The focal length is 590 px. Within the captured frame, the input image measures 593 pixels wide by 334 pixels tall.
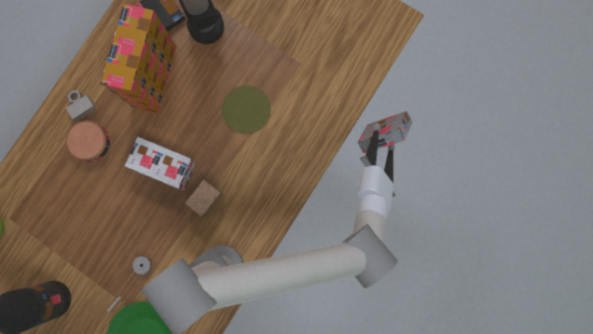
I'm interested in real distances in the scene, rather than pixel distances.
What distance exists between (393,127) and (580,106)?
4.622 ft

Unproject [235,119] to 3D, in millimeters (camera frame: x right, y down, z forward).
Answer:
(-130, -100, 1256)

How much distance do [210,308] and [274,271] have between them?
0.114 m

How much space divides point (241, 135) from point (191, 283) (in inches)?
21.32

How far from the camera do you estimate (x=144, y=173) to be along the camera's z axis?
1.176 metres

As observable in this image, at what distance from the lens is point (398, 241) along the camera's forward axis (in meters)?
2.156

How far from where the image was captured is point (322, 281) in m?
0.882

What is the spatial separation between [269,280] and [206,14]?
56.5 cm

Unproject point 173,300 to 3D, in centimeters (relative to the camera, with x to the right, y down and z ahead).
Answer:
(-15.4, 16.7, 74.4)

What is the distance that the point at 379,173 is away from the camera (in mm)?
1029

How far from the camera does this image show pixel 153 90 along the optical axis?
1180 mm

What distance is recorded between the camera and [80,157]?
1213mm

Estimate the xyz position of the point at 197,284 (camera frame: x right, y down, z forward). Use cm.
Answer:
(-12.8, 15.0, 76.5)

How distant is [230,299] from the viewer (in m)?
0.794

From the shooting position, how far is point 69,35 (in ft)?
7.258

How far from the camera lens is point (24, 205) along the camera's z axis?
48.72 inches
